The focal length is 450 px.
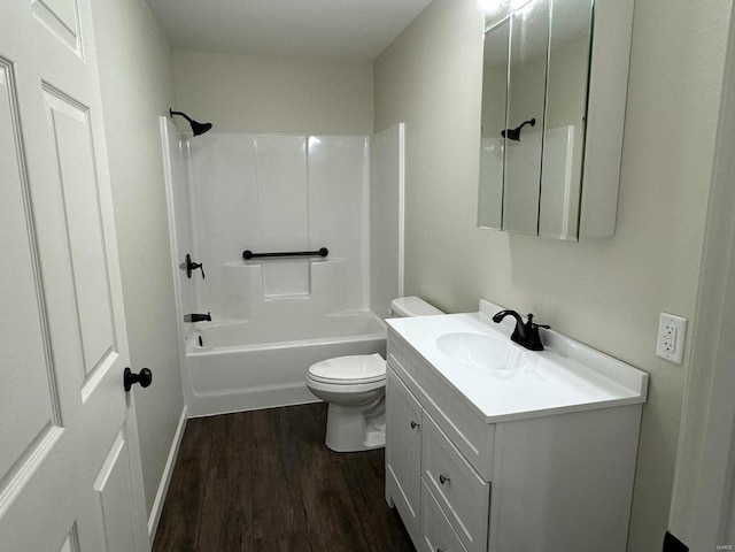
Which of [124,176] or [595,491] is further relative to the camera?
[124,176]

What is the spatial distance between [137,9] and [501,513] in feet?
8.18

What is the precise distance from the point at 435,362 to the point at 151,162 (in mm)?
1750

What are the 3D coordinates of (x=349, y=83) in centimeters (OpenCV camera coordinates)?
(-14, -147, 346)

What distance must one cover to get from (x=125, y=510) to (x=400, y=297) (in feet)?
6.92

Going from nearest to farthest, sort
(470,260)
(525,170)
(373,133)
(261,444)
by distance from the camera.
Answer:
1. (525,170)
2. (470,260)
3. (261,444)
4. (373,133)

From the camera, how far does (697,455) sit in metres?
0.46

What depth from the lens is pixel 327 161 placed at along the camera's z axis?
11.7ft

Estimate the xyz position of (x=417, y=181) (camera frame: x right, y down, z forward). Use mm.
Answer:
(298, -566, 2713)

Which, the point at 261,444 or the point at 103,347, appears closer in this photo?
the point at 103,347

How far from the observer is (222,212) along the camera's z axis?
11.3 feet

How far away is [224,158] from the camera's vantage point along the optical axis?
11.0 feet

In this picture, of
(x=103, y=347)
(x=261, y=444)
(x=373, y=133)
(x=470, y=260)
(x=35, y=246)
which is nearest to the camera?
(x=35, y=246)

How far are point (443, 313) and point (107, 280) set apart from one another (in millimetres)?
1685

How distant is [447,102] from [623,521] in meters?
1.86

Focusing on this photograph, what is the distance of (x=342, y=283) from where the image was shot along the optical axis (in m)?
3.73

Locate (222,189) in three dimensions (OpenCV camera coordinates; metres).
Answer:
(-1.09, -0.65, 3.41)

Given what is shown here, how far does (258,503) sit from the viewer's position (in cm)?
210

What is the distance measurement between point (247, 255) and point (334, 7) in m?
1.81

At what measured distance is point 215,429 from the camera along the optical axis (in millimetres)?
2777

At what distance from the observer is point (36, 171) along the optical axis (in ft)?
2.45

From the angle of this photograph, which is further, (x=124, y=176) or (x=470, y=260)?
(x=470, y=260)

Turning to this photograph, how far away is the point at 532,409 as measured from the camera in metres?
1.15
